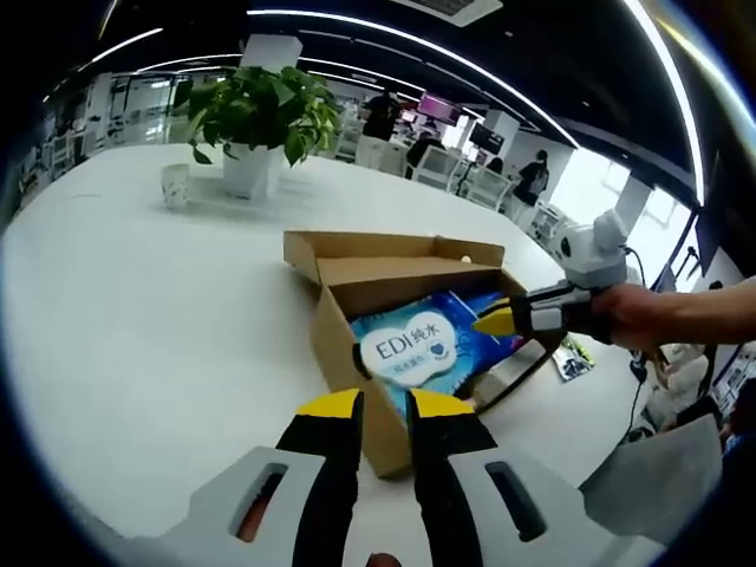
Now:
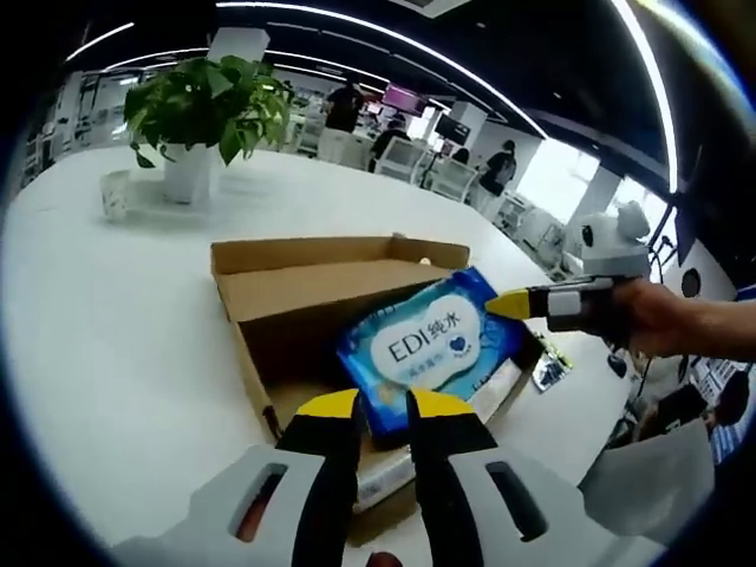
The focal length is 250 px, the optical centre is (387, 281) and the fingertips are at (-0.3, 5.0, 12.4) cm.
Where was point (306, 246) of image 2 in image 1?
[369, 239]
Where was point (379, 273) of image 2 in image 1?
[427, 266]
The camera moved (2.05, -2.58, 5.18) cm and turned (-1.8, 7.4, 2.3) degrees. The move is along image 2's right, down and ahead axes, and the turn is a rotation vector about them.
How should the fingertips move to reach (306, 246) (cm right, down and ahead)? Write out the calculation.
Match in image 1: (369, 239)
Lens distortion: too large to triangulate
Depth by eye ≈ 32.9 cm
Right of the camera ≈ -11.1 cm
Down from the camera ≈ -4.8 cm
Offset = (right, down, depth) - fingertips = (-11.1, -4.8, 32.9) - (-0.3, 5.0, 12.4) = (-10.8, -9.8, 20.5) cm
Is that point where the fingertips would close? no
